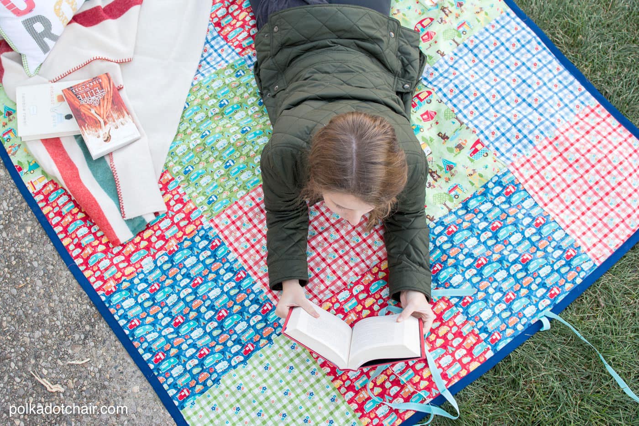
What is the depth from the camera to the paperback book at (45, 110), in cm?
192.7
